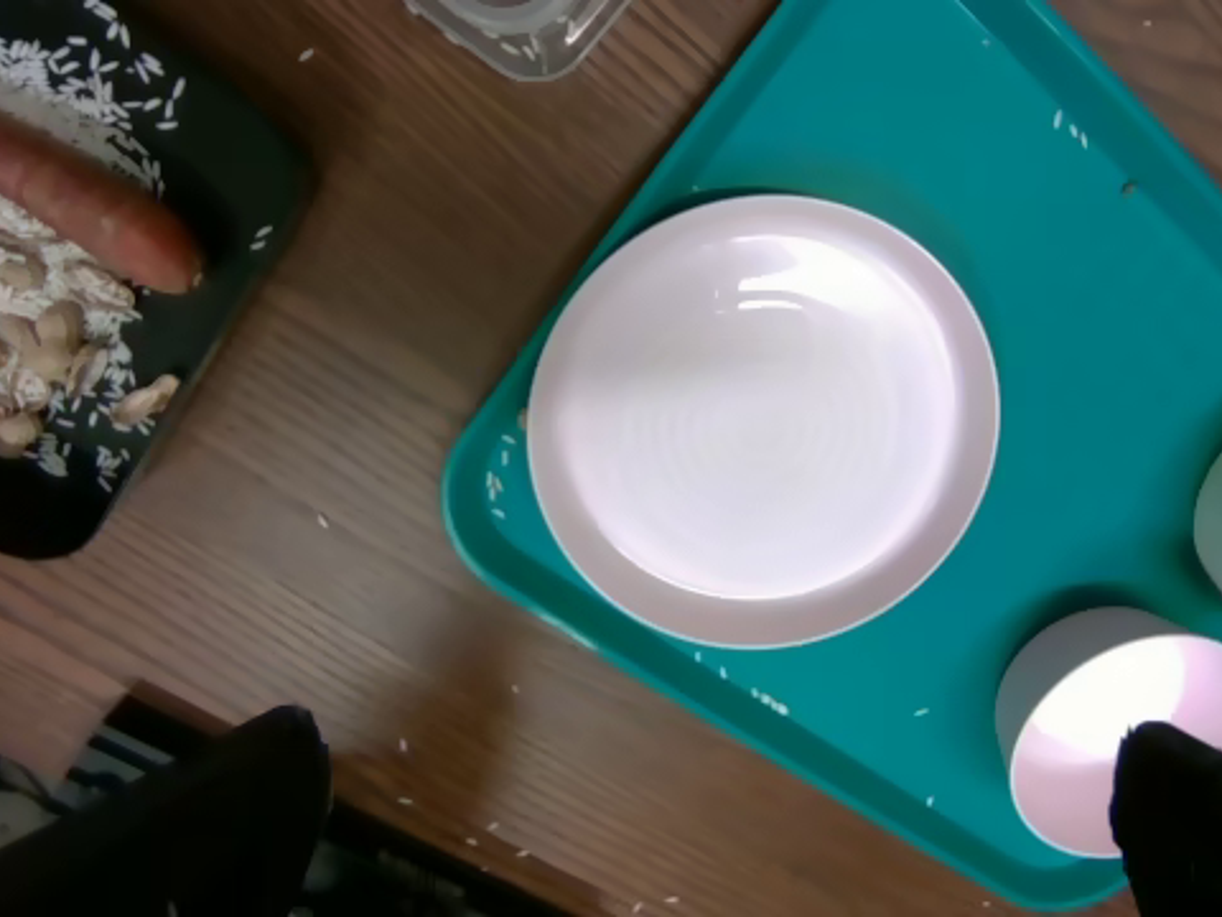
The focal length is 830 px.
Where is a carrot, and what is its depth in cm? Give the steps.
Location: (95, 207)
Edges: (28, 209), (69, 147)
Size in pixels = sqrt((69 - 28)**2 + (209 - 147)**2) = 74 px
True size ~ 2.4 cm
Distance from the camera = focal length * true size / size in pixels = 830 * 2.4 / 74 = 26.9 cm
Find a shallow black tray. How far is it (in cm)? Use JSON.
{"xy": [238, 174], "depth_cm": 29.0}
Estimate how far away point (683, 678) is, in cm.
37.3
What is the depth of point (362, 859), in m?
0.369
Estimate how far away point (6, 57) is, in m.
0.271
